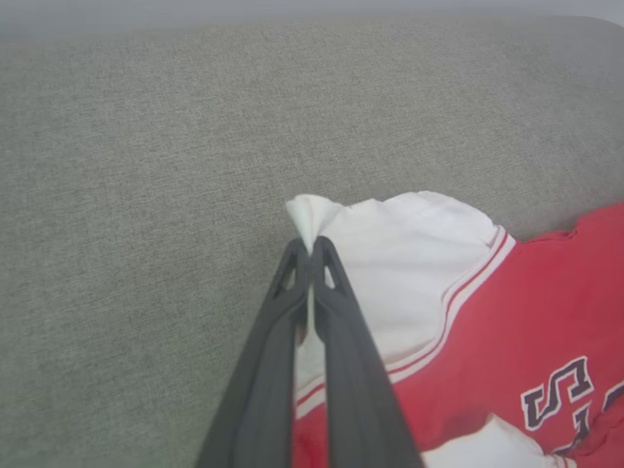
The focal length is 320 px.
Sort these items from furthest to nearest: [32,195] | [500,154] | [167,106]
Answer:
[500,154] → [167,106] → [32,195]

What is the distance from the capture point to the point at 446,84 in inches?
10.91

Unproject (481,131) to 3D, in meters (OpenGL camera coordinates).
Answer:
(0.145, 0.088, -0.262)

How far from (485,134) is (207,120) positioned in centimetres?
22.3

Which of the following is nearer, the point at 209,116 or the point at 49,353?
the point at 49,353

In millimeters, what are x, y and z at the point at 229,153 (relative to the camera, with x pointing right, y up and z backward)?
(-54, 54, -212)

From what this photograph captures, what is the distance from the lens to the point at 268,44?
0.259m

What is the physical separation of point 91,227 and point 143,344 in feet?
0.235

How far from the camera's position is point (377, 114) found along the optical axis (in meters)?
0.247

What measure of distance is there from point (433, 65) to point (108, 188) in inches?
11.10

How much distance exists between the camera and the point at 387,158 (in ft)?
0.763

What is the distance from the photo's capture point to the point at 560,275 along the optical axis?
230mm

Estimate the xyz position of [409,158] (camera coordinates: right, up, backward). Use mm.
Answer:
(73, 58, -236)

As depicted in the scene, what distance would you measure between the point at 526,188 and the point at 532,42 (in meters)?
0.213

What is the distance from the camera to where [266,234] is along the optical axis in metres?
0.196

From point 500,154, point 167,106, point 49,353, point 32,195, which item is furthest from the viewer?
point 500,154

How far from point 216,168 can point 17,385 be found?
0.148m

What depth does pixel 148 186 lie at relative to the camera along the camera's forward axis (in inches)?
7.64

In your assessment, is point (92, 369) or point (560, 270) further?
point (560, 270)

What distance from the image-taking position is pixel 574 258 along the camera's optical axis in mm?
235

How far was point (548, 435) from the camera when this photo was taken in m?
0.192

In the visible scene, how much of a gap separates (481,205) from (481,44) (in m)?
0.198

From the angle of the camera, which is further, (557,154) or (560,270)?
(557,154)
